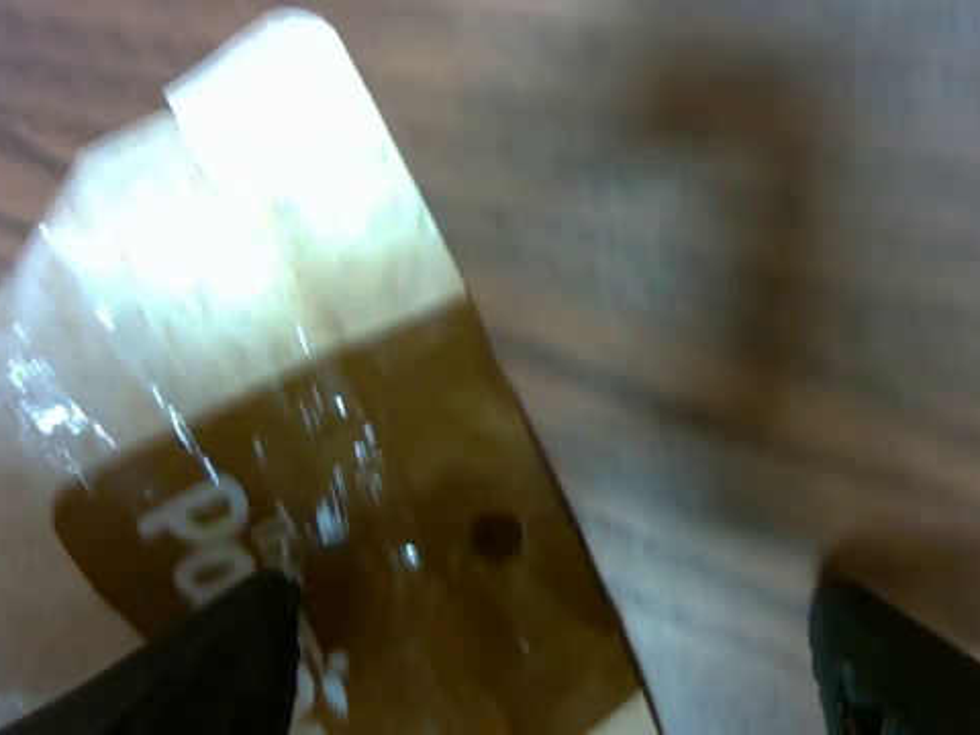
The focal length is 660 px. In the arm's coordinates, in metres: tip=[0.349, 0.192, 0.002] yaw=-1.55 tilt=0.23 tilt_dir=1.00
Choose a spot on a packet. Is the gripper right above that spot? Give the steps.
Packet: pixel (225, 411)
Spot straight below the gripper: (581, 571)
Gap right in the image: about -0.059 m
Gap up in the image: about 0.023 m
Image right, in the arm's axes = (cos(yaw), sin(yaw)) = (cos(-1.55), sin(-1.55)) = (0.021, -1.000)
Image up, in the arm's axes = (-sin(yaw), cos(yaw)) = (1.000, 0.021)
Move = gap right * image right + gap up * image up = -0.059 * (0.021, -1.000) + 0.023 * (1.000, 0.021) = (0.022, 0.059) m
New position = tip + move = (0.349, 0.192) + (0.022, 0.059) = (0.371, 0.251) m
Distance to move = sqrt(0.022^2 + 0.059^2) = 0.063 m
Lined up (within 0.02 m)? 0.063 >= 0.02, so no
